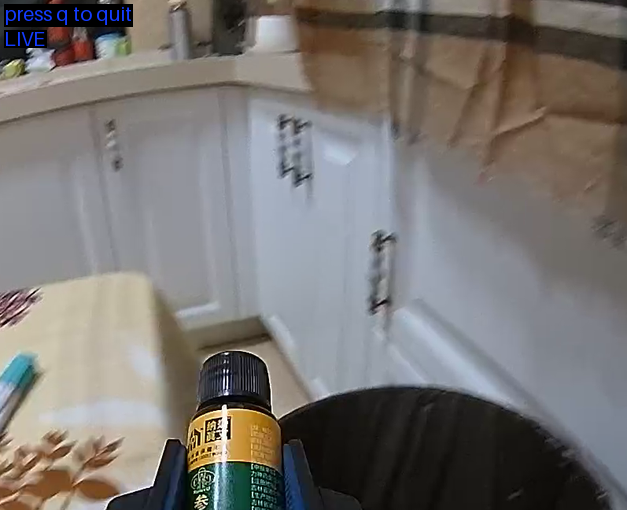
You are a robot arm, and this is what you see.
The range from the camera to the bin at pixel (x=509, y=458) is thirteen inches.
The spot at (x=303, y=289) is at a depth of thirty-nine inches.
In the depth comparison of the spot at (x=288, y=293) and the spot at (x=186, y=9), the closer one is the spot at (x=288, y=293).
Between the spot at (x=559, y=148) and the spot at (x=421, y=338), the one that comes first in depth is the spot at (x=559, y=148).
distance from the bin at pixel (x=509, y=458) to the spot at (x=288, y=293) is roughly thirty inches
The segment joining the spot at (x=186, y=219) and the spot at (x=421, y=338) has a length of twenty-nine inches.
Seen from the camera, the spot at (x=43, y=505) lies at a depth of seven inches.
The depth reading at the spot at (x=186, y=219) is forty-five inches.
